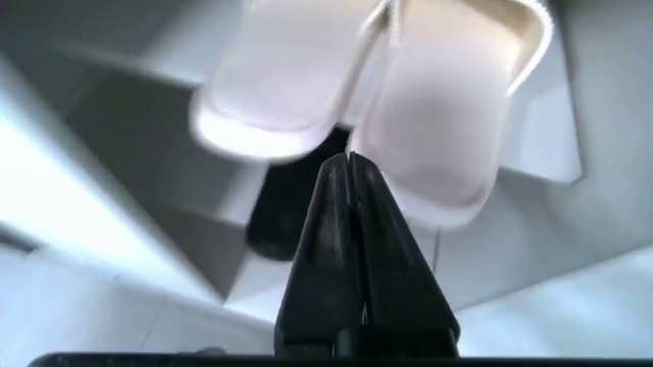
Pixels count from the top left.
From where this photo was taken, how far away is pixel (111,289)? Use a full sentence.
The distance between the lens and pixel (111,289) is 68.3 centimetres.
